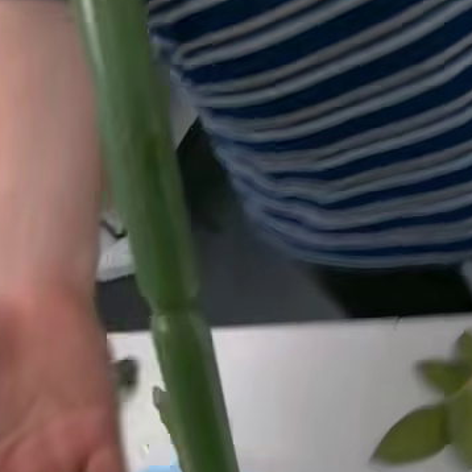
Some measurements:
From the image, the width of the green leaf at (422, 431) is estimated at 4 cm.
The span of the green leaf at (422, 431) along its longest direction is 6 cm.
In this image, the depth of the green leaf at (422, 431) is roughly 42 cm.
